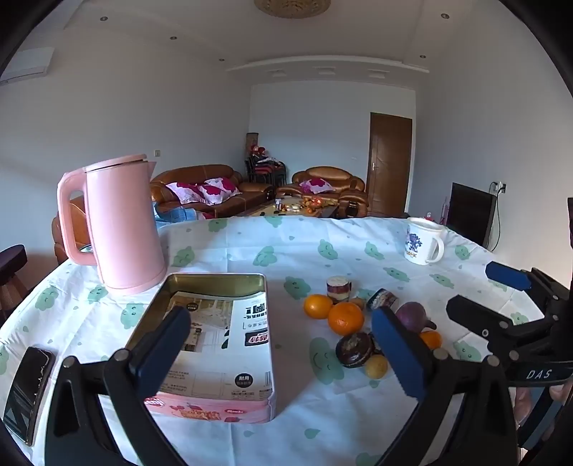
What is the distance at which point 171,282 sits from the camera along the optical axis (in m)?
0.298

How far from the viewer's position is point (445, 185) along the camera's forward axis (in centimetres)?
227.6

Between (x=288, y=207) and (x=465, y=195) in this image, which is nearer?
(x=465, y=195)

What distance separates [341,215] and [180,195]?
2268mm

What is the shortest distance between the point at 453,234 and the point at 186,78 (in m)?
3.716

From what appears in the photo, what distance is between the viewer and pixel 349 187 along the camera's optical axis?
364.6 centimetres

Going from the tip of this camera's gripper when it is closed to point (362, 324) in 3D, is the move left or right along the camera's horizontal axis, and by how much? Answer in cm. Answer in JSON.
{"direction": "right", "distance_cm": 10.5}

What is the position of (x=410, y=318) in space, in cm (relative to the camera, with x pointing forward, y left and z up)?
(23.0, -16.5, -9.2)

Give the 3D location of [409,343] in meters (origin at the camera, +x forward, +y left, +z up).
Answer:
(0.070, -0.052, -0.039)

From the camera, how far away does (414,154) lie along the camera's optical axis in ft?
11.314

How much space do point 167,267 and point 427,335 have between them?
0.460 meters

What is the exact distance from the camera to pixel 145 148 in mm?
2192

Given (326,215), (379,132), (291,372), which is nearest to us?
(291,372)

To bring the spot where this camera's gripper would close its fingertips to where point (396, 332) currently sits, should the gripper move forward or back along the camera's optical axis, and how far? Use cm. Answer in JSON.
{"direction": "back", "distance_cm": 5.1}

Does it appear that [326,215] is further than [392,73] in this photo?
No

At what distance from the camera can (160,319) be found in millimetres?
255

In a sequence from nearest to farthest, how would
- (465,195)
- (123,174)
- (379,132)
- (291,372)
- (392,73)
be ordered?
(291,372), (123,174), (465,195), (392,73), (379,132)

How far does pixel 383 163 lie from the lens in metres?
3.767

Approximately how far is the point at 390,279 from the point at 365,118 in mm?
4321

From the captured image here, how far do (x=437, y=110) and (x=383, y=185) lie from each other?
1942 mm

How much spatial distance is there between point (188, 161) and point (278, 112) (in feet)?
7.652

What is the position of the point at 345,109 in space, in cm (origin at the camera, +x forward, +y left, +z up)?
(361.0, -130.2, 270.7)

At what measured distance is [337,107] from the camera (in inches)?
143.37

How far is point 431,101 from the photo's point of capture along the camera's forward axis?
90.86 inches

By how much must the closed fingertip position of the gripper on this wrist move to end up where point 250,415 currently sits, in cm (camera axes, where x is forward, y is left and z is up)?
(0.9, 2.4, -10.6)

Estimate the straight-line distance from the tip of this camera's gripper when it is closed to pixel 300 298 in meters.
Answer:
0.212

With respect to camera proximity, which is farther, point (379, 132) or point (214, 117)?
point (379, 132)
